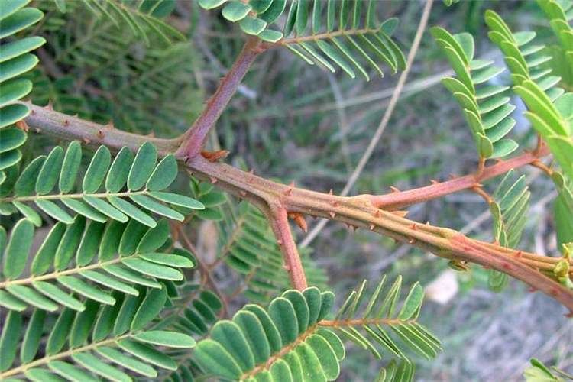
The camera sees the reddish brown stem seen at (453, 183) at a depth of 10.7 inches.
